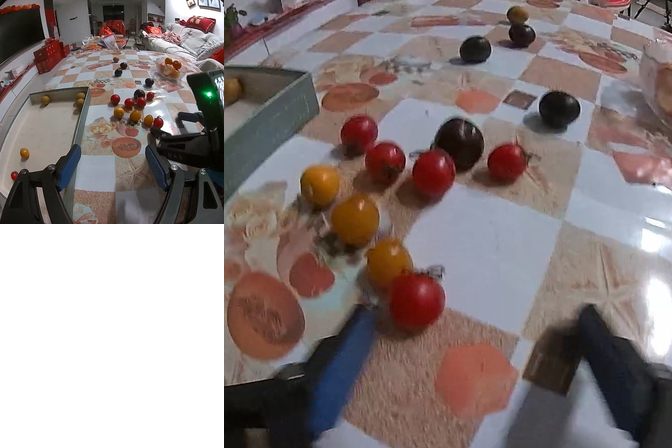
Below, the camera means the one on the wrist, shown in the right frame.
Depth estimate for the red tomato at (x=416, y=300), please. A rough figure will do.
~11 centimetres

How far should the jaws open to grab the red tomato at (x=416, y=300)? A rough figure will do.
~2 centimetres

